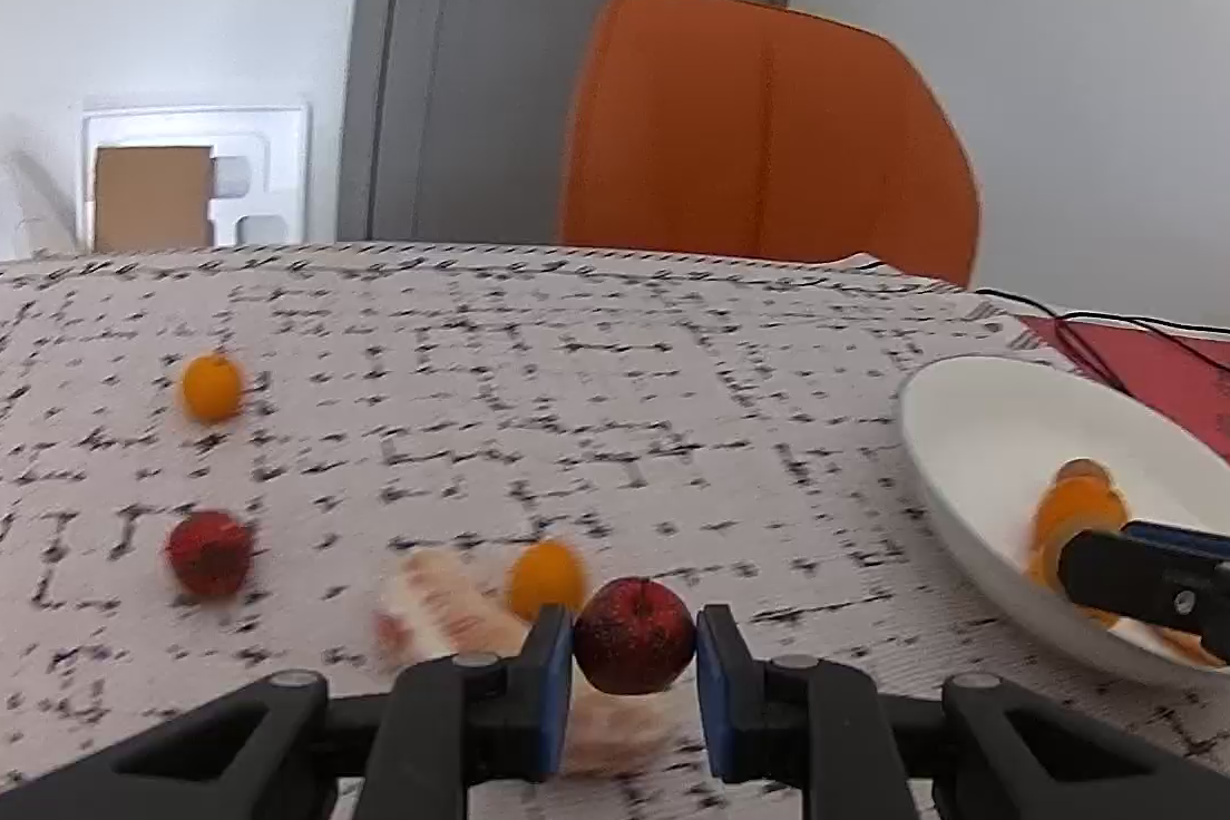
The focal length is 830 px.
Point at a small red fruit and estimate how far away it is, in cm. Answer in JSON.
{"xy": [636, 632], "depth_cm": 13.9}
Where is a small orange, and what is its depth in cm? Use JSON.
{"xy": [210, 381], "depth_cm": 27.0}
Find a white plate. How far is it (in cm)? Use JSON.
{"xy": [989, 431], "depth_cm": 35.0}
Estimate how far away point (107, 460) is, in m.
0.244
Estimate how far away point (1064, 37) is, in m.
0.971
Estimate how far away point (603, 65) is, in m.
0.639
